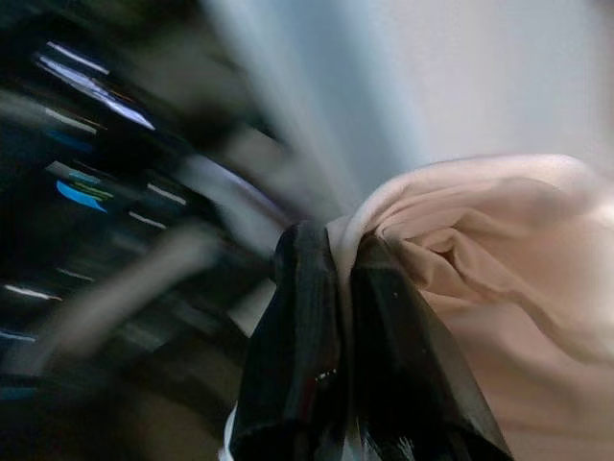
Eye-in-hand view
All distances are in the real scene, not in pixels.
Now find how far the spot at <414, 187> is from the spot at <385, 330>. ~3.9 cm
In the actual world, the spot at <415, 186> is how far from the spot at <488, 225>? ~2.5 cm
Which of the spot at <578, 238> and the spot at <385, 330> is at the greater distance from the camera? The spot at <578, 238>
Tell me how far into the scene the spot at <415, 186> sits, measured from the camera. ~8.9 cm
